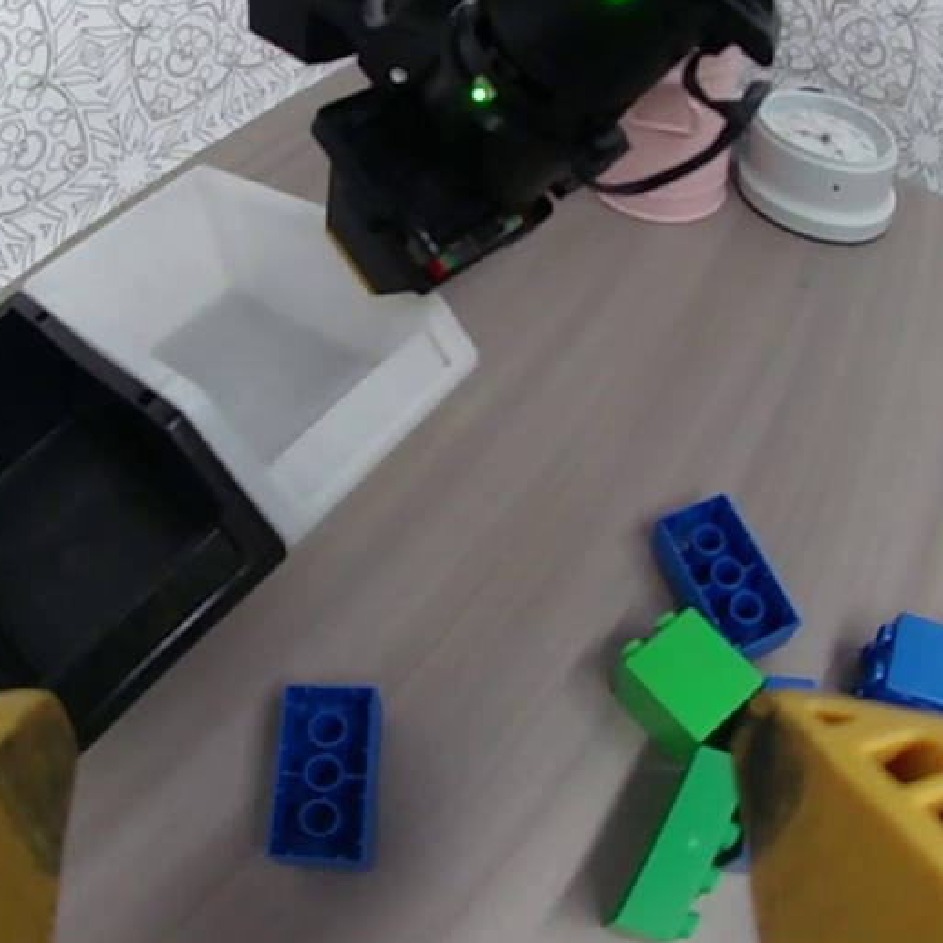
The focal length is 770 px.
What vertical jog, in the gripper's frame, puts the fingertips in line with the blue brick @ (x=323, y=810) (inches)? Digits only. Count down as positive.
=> +5.6
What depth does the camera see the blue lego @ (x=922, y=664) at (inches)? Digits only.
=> 7.8
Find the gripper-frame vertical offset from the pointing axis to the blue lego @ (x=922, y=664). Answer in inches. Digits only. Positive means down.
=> +3.7
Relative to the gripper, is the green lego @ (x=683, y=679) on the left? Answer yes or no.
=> no
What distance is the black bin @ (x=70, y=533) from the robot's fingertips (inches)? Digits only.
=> 11.1
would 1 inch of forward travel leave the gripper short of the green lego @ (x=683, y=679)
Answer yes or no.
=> yes
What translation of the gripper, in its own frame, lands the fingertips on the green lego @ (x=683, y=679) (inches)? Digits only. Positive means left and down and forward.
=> -3.7, +3.9, +3.6
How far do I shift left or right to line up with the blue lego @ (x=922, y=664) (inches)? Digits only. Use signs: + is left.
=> -7.2
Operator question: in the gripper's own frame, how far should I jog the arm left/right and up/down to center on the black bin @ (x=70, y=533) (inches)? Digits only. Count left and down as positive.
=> +5.9, +5.1
